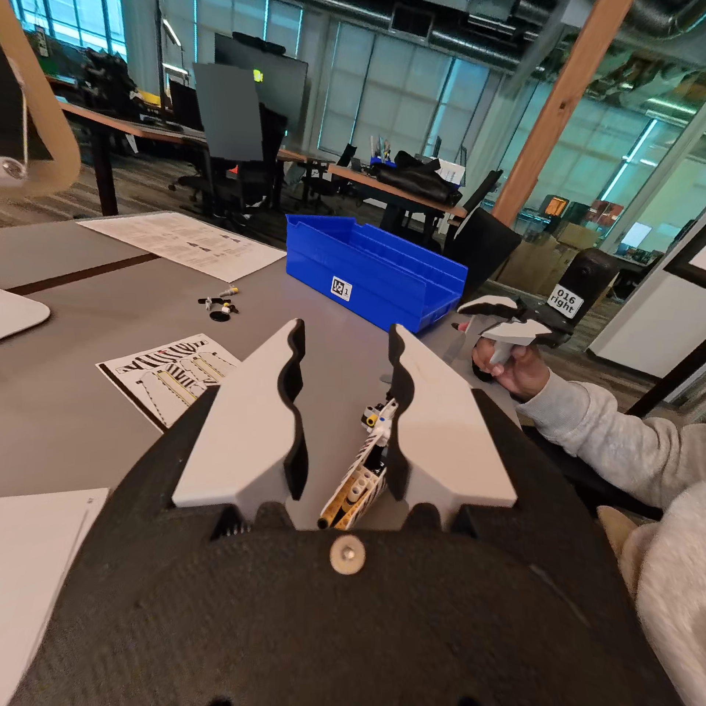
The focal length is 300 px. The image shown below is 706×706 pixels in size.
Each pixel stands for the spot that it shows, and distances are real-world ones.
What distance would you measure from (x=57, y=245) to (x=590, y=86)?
21.631ft

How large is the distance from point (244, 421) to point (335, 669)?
55 mm

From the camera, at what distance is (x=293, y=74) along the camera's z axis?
489.8cm

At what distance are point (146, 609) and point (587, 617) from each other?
0.07 m

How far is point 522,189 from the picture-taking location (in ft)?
7.68

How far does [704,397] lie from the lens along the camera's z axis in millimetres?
2260

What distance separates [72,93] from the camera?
176.7cm

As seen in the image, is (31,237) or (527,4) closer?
(31,237)

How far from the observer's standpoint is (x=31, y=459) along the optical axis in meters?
0.19

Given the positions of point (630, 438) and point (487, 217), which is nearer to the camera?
point (630, 438)

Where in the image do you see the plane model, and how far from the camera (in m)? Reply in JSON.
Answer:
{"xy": [364, 470], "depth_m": 0.209}

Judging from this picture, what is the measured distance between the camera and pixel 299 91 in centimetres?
499.9

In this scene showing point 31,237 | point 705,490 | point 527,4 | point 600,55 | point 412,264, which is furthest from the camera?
point 527,4

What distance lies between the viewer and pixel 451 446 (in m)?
0.07

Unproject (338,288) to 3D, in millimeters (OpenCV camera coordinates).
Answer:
(-24, -109, 504)

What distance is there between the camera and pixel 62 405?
0.23 metres

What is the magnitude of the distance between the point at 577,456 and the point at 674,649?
0.802 feet

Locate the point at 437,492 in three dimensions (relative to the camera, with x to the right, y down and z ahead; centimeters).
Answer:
(1.9, 3.1, 6.6)
